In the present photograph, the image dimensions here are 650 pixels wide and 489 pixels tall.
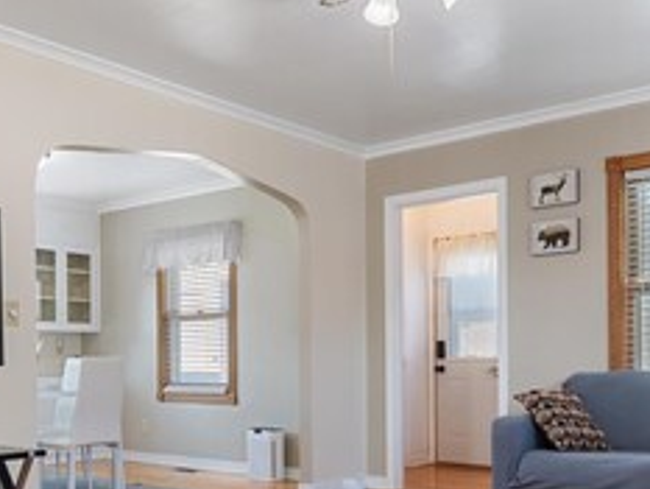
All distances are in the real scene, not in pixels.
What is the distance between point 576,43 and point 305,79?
1.46m

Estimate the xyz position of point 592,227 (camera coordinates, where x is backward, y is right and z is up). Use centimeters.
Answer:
(-496, 168, 7)

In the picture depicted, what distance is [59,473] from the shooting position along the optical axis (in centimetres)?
640

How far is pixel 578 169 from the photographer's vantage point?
200 inches

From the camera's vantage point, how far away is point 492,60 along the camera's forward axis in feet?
14.2

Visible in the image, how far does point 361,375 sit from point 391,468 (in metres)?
0.73

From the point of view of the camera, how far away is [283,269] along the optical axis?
21.7 feet

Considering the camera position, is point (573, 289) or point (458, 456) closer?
point (573, 289)

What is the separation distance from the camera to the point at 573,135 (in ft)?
16.8

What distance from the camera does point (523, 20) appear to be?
385cm

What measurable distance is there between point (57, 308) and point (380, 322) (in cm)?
337

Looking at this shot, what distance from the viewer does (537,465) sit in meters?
3.87

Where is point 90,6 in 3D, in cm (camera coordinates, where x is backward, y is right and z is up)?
(-363, -104, 101)

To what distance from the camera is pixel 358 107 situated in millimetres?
5112

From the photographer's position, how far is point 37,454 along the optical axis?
3202 mm

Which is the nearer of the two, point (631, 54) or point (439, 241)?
point (631, 54)

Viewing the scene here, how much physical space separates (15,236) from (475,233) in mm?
4448

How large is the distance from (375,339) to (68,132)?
2761 millimetres

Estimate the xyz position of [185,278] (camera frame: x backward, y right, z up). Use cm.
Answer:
(-731, -131, -36)

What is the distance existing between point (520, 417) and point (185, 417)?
12.7 feet
